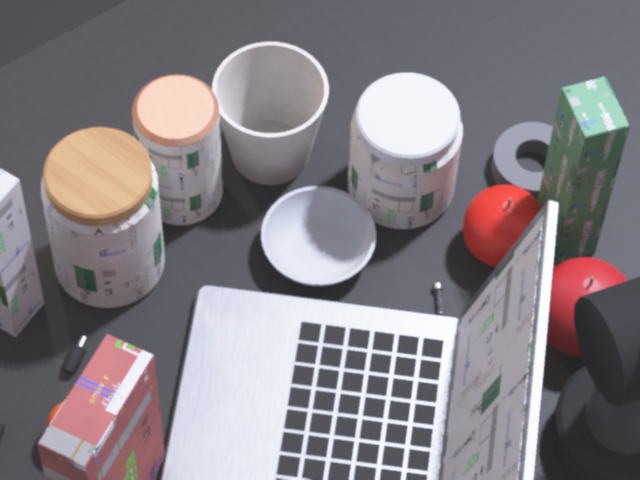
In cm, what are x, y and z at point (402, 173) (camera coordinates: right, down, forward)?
(6.3, -5.1, 152.3)

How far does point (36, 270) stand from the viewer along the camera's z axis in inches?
59.43

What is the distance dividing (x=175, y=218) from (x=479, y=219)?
0.793ft

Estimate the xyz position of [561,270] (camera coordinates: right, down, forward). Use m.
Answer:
(0.183, 0.023, 1.508)

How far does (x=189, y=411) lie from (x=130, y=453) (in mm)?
110

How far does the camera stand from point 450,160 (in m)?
1.534

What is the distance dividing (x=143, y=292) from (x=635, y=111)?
44.2cm

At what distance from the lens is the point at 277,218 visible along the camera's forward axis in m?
1.582

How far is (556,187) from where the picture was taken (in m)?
1.526

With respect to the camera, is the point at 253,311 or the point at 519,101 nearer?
the point at 253,311

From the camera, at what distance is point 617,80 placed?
1678 mm

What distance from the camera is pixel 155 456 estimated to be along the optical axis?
146.1 centimetres

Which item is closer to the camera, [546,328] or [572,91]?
[546,328]

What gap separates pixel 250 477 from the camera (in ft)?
4.822

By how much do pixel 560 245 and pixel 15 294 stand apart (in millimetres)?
424

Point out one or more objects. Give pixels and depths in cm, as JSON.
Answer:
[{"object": "box", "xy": [583, 164], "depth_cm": 146.2}]

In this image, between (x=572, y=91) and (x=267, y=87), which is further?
(x=267, y=87)

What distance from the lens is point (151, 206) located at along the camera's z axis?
57.83 inches
